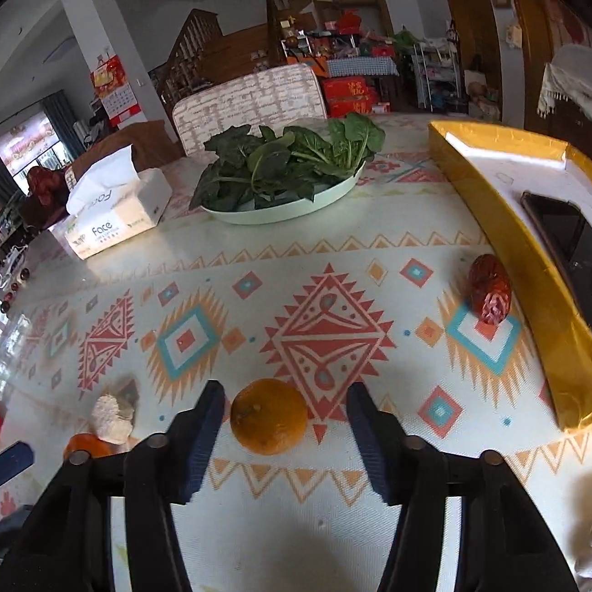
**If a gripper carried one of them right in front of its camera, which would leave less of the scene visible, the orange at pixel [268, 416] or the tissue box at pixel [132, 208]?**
the tissue box

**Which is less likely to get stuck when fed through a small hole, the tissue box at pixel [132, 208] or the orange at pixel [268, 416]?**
the orange

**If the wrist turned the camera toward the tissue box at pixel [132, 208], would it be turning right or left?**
left

